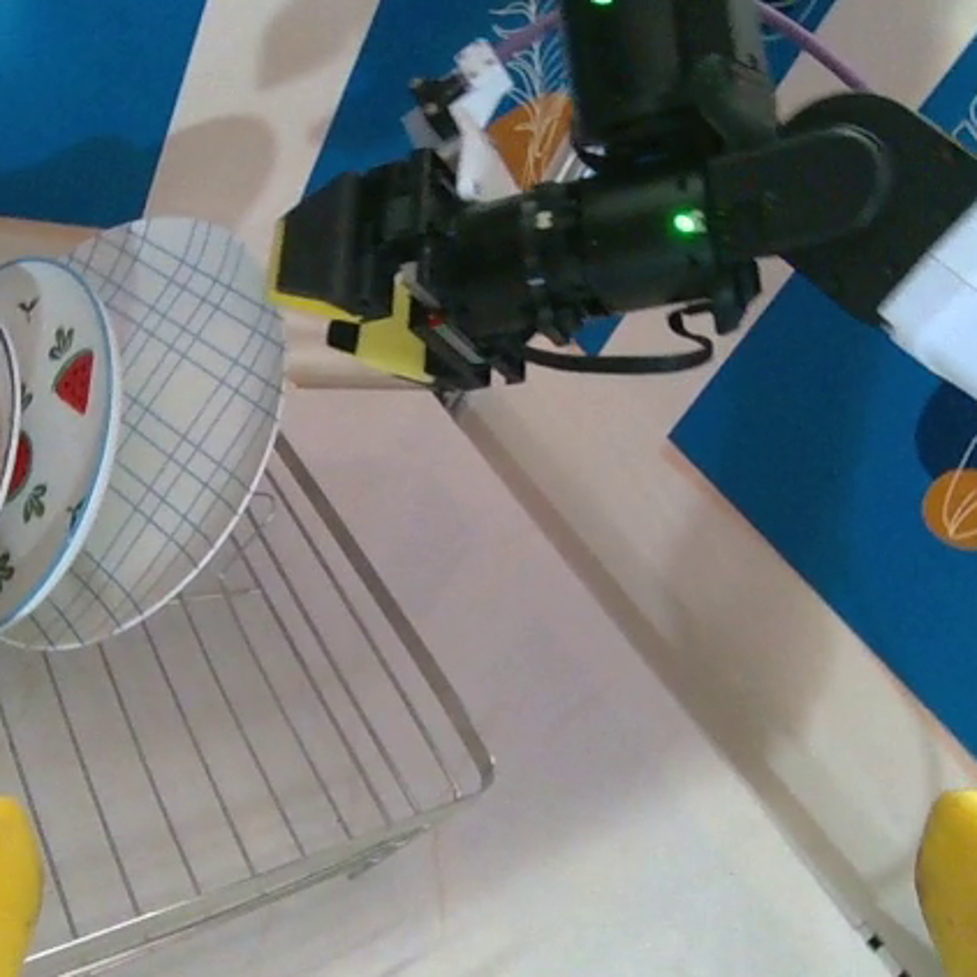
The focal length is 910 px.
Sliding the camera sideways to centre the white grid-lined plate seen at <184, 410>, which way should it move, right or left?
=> left
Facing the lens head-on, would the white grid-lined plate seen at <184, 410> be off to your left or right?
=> right
